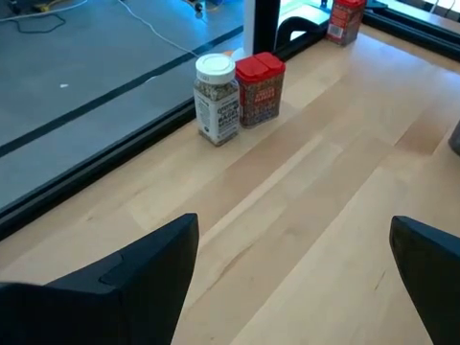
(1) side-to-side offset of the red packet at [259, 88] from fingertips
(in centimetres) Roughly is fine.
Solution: left: 1
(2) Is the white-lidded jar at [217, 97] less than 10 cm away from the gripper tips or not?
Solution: No
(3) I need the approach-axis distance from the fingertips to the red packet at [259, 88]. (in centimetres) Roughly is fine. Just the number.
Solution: 32
